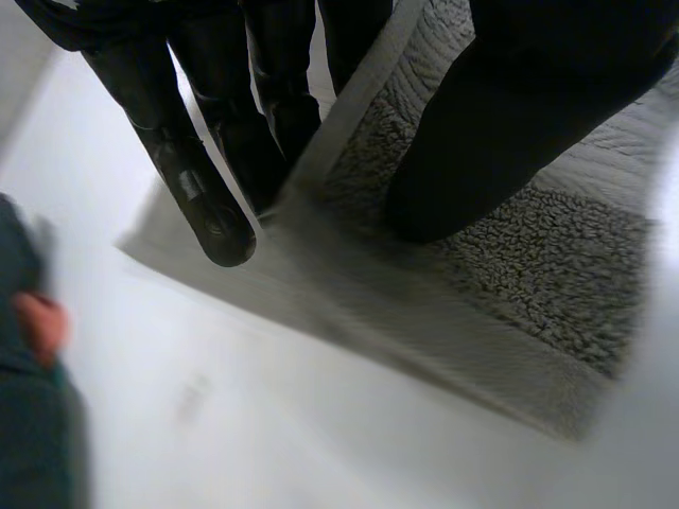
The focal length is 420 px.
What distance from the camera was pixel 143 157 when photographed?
0.336 m

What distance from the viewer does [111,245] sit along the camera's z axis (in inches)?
12.59

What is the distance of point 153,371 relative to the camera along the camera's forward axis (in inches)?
9.65

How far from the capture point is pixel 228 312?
22.7 centimetres

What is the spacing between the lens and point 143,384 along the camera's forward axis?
0.246 metres

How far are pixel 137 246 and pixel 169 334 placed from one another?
0.086m

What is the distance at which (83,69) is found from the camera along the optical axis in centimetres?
49.2

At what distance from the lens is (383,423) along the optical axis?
0.162m

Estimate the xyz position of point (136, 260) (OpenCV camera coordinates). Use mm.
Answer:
(-145, 2, 295)

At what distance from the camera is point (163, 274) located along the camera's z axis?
271 mm

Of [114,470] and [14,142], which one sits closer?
[114,470]

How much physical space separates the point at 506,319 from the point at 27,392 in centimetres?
28.1

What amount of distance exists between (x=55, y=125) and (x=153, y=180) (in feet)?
0.901

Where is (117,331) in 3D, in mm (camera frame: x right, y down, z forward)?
(-151, 50, 279)

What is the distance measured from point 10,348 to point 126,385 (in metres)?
0.088

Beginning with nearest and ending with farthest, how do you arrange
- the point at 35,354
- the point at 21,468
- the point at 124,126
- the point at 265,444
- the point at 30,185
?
1. the point at 265,444
2. the point at 21,468
3. the point at 35,354
4. the point at 124,126
5. the point at 30,185

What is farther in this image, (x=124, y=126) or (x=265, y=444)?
(x=124, y=126)

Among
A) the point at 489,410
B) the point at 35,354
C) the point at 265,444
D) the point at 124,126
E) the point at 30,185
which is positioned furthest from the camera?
the point at 30,185

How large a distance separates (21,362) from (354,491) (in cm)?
24.2

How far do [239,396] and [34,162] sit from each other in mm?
459

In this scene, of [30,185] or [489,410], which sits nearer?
[489,410]

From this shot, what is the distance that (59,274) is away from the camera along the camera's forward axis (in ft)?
1.155

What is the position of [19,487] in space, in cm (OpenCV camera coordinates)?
(-17.1, 12.2, 22.0)
